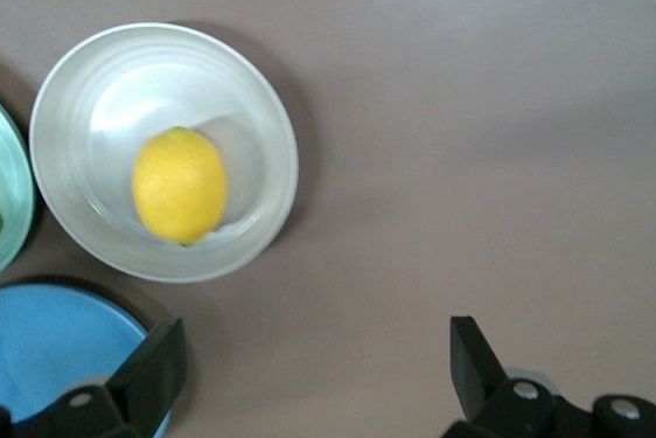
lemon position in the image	x=180, y=183
